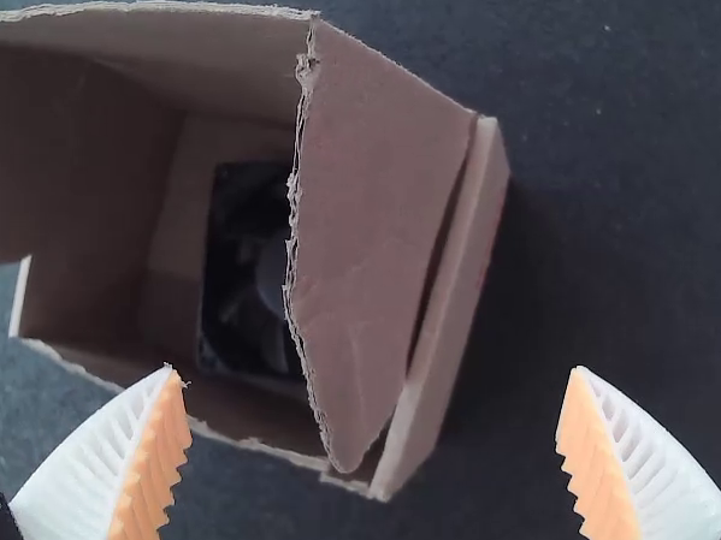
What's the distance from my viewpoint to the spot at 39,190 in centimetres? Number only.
23.7
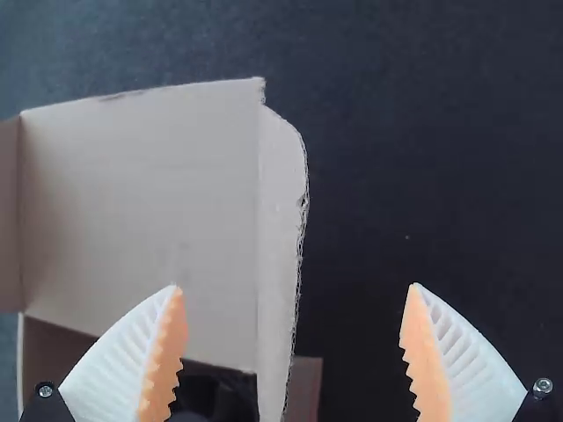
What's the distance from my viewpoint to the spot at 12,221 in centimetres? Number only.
24.8
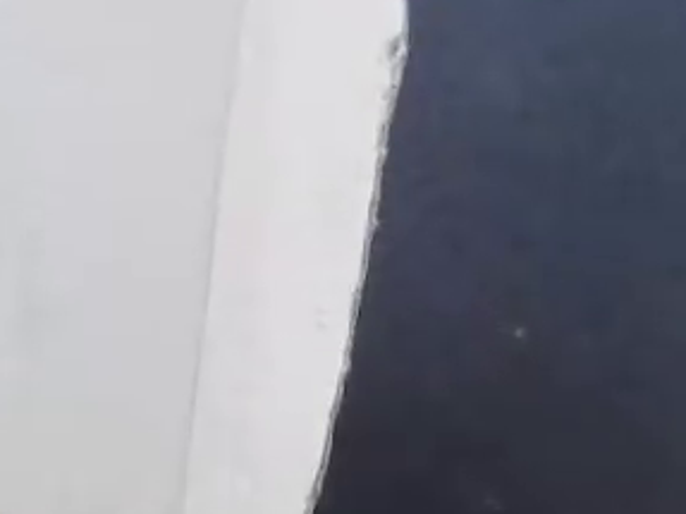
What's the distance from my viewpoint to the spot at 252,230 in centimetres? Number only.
21.3
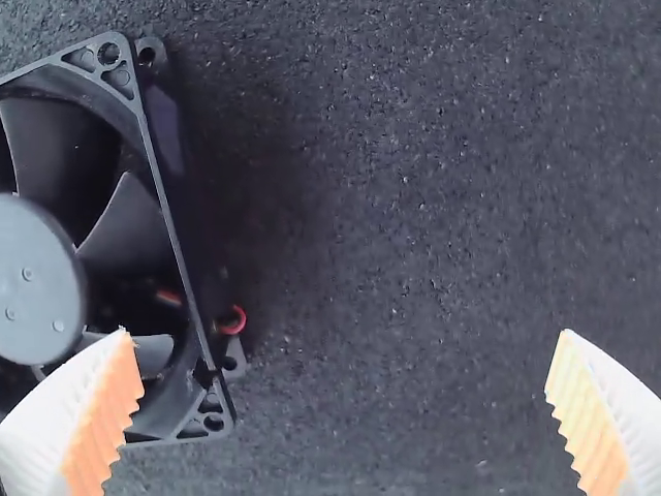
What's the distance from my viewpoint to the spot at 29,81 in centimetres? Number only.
9.8
